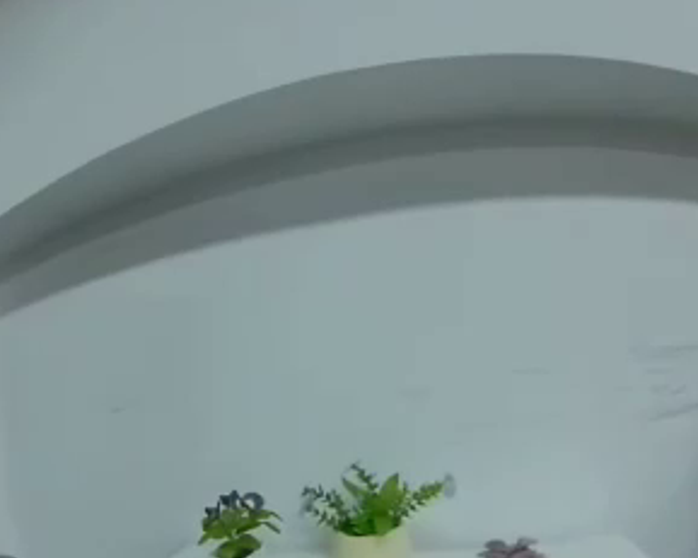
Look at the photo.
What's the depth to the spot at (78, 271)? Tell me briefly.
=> The z-distance from the camera to the spot at (78, 271) is 72.7 cm.
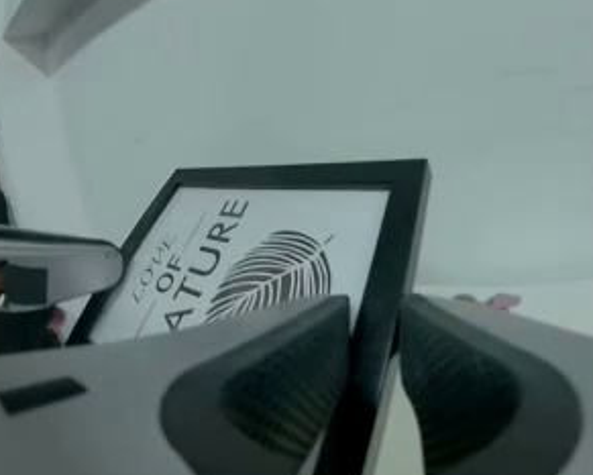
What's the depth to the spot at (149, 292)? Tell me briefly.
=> The z-distance from the camera to the spot at (149, 292) is 18.7 cm.
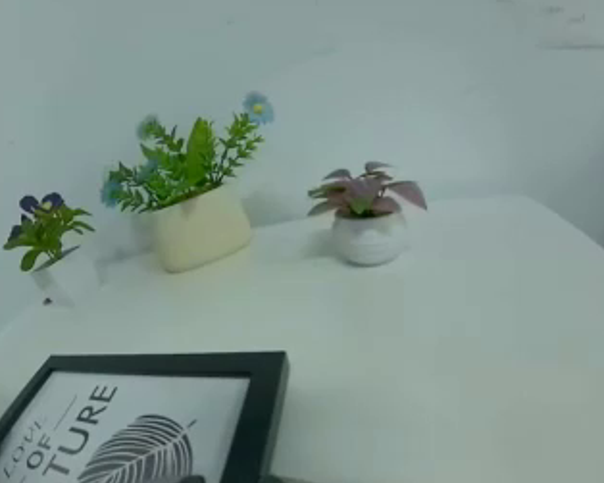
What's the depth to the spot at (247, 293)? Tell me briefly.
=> The z-distance from the camera to the spot at (247, 293) is 25.4 cm.
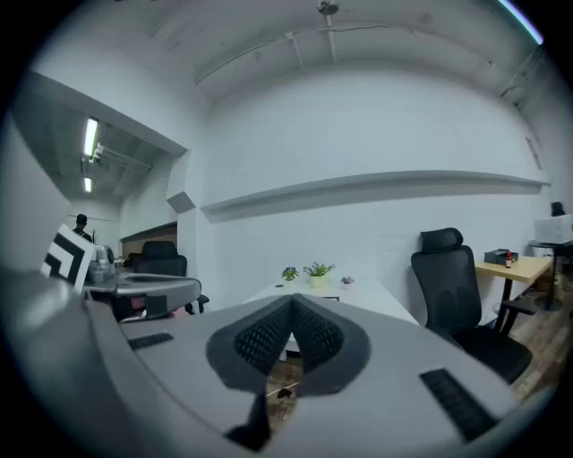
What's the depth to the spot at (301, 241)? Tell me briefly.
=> The z-distance from the camera to the spot at (301, 241) is 103.9 cm.
